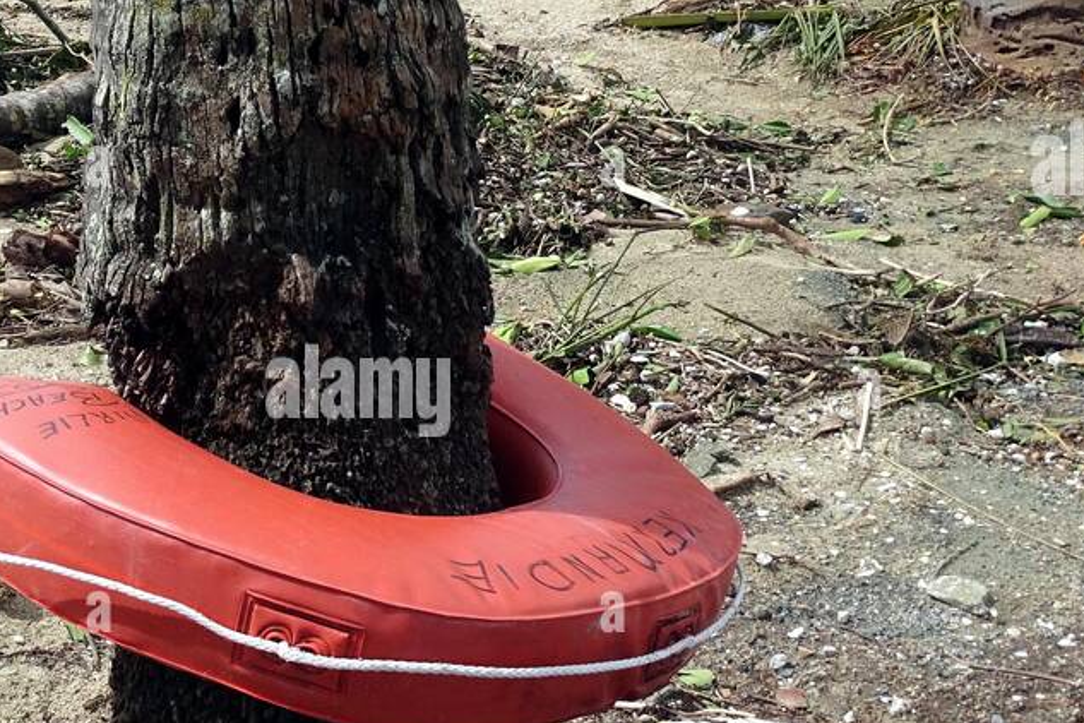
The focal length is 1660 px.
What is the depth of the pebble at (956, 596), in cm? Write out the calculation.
Edges: (919, 581), (993, 610)
True size ≈ 19.8 cm
Size in pixels = sqrt((993 - 919)^2 + (610 - 581)^2) = 79 px
Depth = focal length * true size / size in pixels = 1660 * 19.8 / 79 = 416.1 cm
